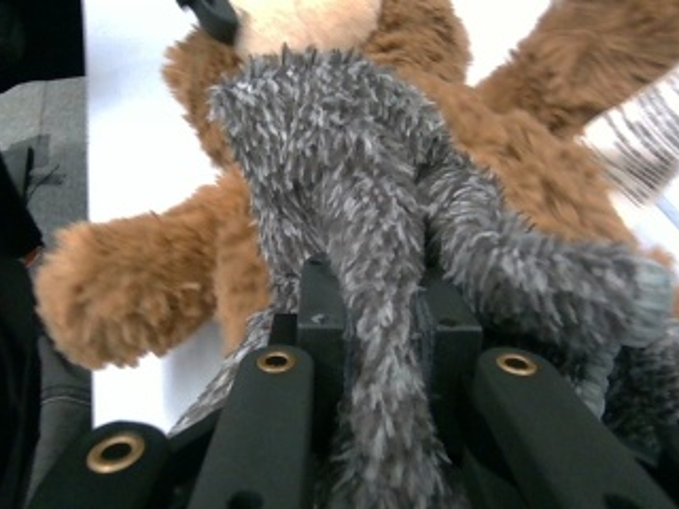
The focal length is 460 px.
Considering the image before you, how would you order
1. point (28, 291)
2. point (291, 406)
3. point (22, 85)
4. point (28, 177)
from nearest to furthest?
1. point (291, 406)
2. point (28, 291)
3. point (28, 177)
4. point (22, 85)

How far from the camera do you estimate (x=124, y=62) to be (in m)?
0.346

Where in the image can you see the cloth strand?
(372,319)

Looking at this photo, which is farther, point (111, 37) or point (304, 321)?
point (111, 37)

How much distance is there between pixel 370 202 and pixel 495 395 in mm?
43

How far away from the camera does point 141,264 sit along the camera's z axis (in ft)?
0.534

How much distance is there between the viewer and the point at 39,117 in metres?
1.431

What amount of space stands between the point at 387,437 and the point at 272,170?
0.202ft

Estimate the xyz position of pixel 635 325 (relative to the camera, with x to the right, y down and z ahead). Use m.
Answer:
(0.052, 0.012, 0.082)

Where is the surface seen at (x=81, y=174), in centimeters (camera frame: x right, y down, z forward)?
(-72.8, -22.5, 126.6)

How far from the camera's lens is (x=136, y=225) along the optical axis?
16.6cm

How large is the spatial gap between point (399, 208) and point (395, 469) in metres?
0.047

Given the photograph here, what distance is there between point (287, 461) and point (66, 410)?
0.297 metres

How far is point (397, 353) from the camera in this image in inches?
2.99

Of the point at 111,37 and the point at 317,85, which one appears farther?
the point at 111,37

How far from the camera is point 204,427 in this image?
68 millimetres

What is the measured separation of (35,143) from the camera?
136.4 centimetres

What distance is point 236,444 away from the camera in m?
0.055
